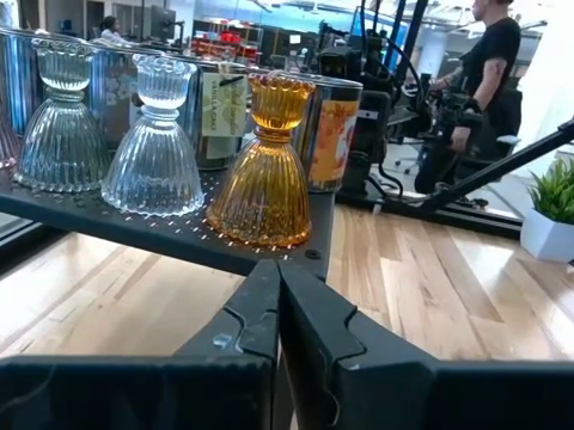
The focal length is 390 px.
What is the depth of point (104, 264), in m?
0.426
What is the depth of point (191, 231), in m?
0.227
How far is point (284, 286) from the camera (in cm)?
8.8
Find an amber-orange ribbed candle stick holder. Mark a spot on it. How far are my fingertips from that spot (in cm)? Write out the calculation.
Where the fingertips would meet: pixel (279, 285), depth ~ 11.0 cm
Amber-orange ribbed candle stick holder: pixel (257, 213), depth ~ 22.6 cm
Ahead = object depth - fingertip depth = 22.6 - 11.0 = 11.6 cm
Right of the fingertips ~ -0.2 cm
Down from the fingertips ~ -2.2 cm
Distance = sqrt(ahead**2 + right**2 + down**2) = sqrt(11.6**2 + (-0.2)**2 + (-2.2)**2) = 11.8 cm
